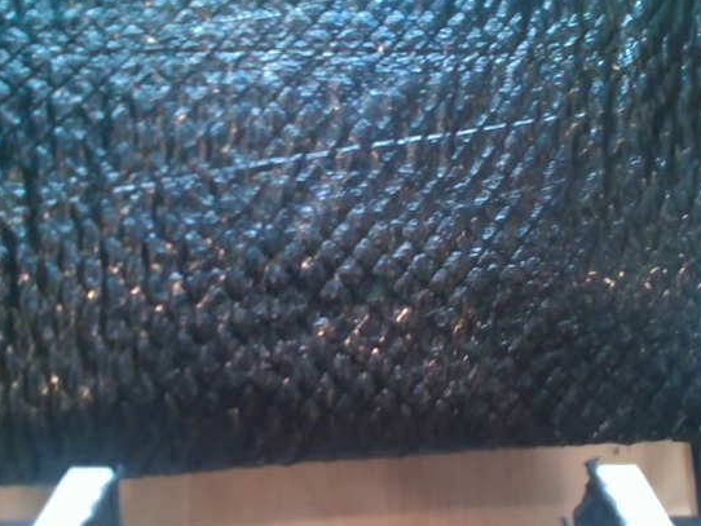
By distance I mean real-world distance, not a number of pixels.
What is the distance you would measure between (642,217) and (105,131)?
0.618 ft

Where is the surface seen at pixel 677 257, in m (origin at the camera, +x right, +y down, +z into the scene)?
(0.118, -0.002, 0.285)

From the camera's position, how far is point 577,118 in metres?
0.29

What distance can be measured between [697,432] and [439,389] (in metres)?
0.10

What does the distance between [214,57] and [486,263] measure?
11.6 cm

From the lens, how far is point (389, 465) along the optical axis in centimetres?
34.7

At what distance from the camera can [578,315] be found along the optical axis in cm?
27.0

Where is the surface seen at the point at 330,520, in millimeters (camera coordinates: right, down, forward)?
(-9, 110, 338)

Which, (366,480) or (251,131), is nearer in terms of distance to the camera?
(251,131)

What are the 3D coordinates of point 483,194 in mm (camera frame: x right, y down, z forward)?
(46, -24, 275)

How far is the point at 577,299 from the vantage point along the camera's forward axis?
0.27 m

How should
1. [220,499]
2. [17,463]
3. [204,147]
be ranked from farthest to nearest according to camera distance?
[220,499] > [204,147] > [17,463]

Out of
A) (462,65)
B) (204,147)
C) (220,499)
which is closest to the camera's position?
(204,147)

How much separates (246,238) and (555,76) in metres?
0.13

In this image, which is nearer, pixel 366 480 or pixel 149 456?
pixel 149 456

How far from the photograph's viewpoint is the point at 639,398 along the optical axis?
27.2 cm

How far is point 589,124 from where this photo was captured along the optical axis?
294mm

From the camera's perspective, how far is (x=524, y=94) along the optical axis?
29.1 cm

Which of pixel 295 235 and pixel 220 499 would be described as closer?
pixel 295 235

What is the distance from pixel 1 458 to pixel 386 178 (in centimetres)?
14.6

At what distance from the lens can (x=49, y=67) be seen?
0.26 meters

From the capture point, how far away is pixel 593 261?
276 millimetres

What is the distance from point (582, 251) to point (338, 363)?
3.80 inches
